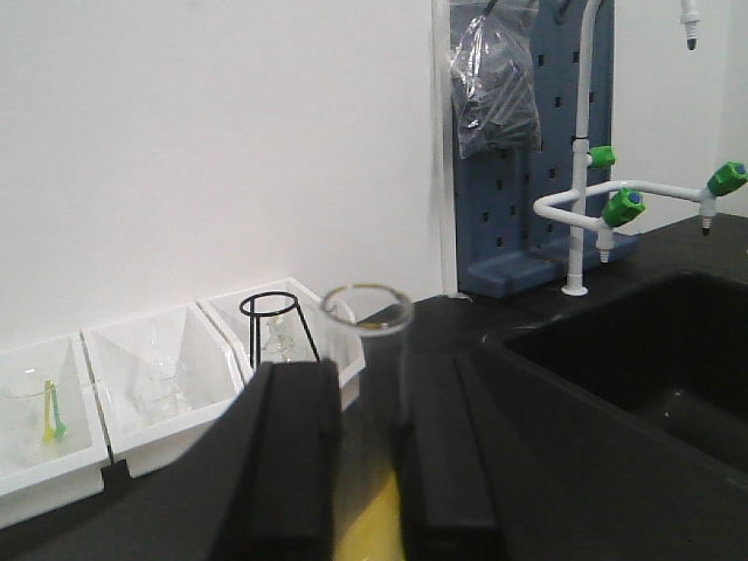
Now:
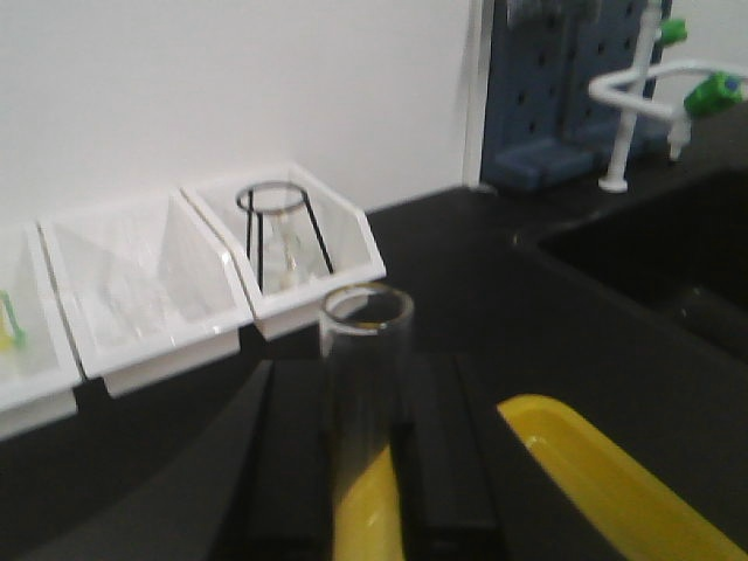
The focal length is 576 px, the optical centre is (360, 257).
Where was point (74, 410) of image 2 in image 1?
[100, 488]
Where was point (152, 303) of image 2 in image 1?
[169, 399]
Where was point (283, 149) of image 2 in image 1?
[282, 267]
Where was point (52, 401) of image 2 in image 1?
[83, 477]
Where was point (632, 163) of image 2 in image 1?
[592, 271]
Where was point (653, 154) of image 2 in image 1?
[613, 262]
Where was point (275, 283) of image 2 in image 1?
hidden
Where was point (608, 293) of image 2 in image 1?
[560, 378]
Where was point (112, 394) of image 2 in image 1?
[133, 475]
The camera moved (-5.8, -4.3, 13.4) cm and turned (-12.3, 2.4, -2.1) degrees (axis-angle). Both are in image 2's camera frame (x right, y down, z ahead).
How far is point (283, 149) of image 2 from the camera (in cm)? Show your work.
Same point in image 1: (282, 267)
Lens distortion: small
With the camera's turn undone = (282, 267) rotated by (12.3, -2.4, 2.1) degrees = (257, 138)
Disparity in x = 257 − 283 = -26 px
Pixels from centre = 257 − 360 = -103 px
Depth = (focal length × move right − pixels from centre × move ahead) ÷ disparity = (576 × (-5.8) − (-103) × 13.4) ÷ (-26) = (-3340.8 − (-1380.2)) ÷ (-26) = -1960.6 ÷ (-26) = 75.4 cm
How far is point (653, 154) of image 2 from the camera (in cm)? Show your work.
Same point in image 1: (613, 262)
Lens distortion: small
With the camera's turn undone = (613, 262) rotated by (12.3, -2.4, 2.1) degrees = (591, 147)
Disparity in x = 591 − 653 = -62 px
Pixels from centre = 591 − 360 = 231 px
Depth = (focal length × move right − pixels from centre × move ahead) ÷ disparity = (576 × (-5.8) − 231 × 13.4) ÷ (-62) = (-3340.8 − 3095.4) ÷ (-62) = -6436.2 ÷ (-62) = 103.8 cm
